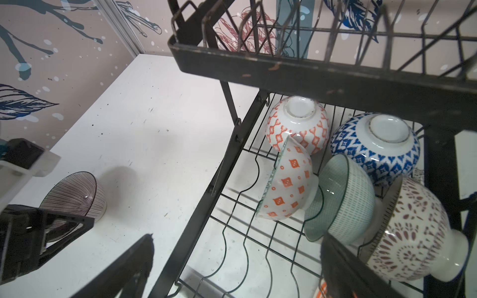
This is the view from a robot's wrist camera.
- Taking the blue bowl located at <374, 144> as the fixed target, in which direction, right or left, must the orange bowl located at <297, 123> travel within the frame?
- Right.
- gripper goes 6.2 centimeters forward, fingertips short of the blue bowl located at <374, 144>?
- Yes.
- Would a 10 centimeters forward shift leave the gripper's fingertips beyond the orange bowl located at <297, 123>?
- No.
